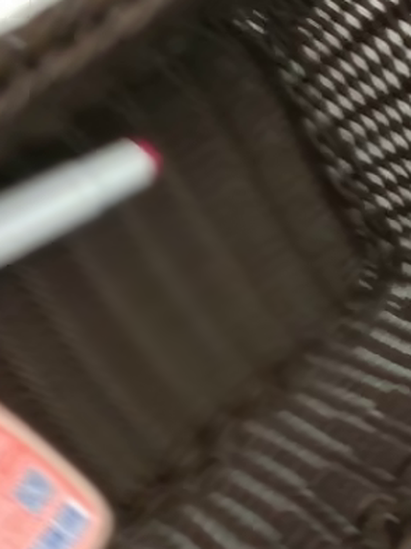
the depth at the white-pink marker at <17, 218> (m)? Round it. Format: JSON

{"estimate_m": 0.25}

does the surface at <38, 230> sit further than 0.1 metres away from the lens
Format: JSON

{"estimate": true}

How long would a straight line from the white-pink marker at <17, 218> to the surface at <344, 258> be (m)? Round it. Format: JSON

{"estimate_m": 0.13}

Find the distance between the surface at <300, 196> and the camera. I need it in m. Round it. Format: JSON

{"estimate_m": 0.32}

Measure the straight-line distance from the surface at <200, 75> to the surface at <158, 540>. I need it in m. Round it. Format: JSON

{"estimate_m": 0.16}

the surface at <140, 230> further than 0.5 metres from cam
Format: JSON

{"estimate": false}

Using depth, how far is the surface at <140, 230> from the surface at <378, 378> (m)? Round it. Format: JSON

{"estimate_m": 0.10}

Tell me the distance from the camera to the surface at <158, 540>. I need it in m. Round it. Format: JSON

{"estimate_m": 0.29}

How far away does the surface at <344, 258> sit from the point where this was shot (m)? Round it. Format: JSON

{"estimate_m": 0.33}

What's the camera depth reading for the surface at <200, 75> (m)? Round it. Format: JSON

{"estimate_m": 0.29}

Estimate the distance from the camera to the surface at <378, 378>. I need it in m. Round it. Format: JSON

{"estimate_m": 0.30}

